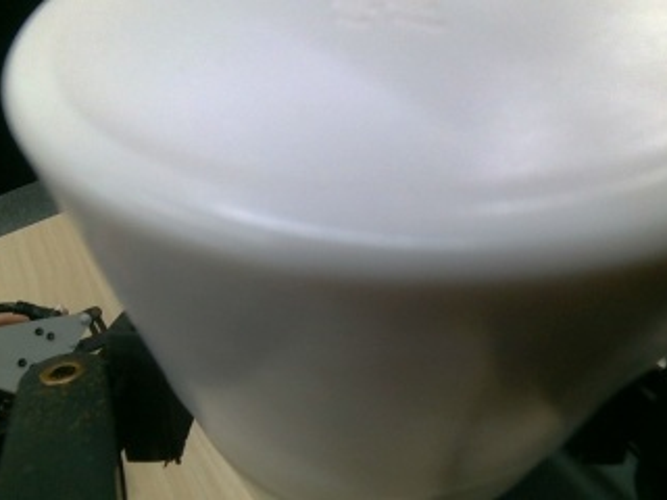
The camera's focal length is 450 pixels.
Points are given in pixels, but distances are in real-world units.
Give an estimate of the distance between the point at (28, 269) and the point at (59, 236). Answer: 4.7 centimetres.
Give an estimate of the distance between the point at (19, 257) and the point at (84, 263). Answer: 6.8 centimetres.
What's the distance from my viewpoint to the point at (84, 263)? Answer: 44.2 centimetres.
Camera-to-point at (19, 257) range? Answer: 44.1 centimetres.
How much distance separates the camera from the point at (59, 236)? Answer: 46.2 centimetres.
